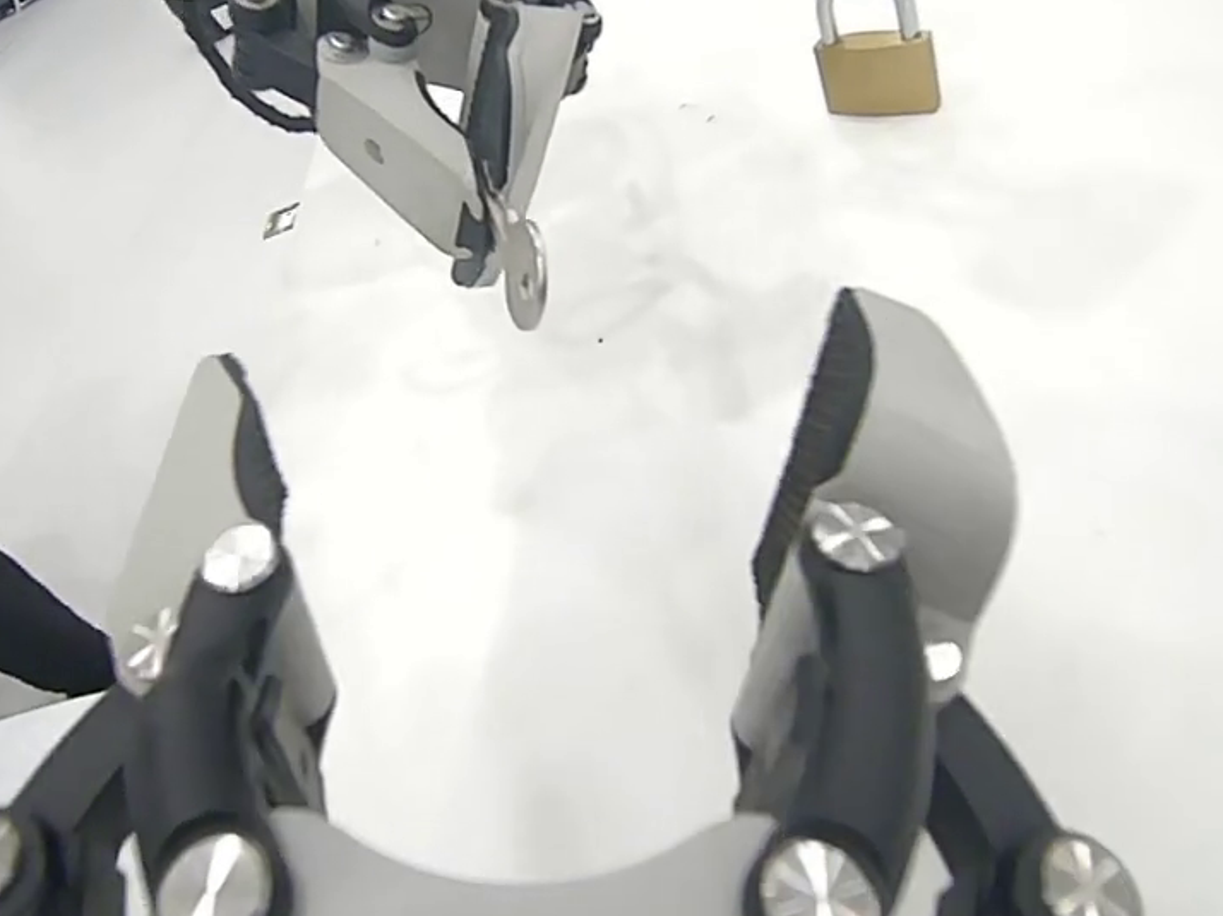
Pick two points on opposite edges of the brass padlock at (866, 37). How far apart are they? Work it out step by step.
True size ≈ 4.1 cm
Edges: (818, 42), (927, 33)
Size in pixels = √((927 − 818)² + (42 − 33)²) = 109 px
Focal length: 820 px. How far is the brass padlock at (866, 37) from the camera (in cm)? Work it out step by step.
Distance = focal length × true size ÷ size in pixels = 820 × 4.1 ÷ 109 = 30.8 cm
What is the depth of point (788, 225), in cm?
31.6
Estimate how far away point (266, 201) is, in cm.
262.7
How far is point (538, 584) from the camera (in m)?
0.251
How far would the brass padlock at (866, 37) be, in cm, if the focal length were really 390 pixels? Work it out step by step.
Distance = focal length × true size ÷ size in pixels = 390 × 4.1 ÷ 109 = 14.7 cm
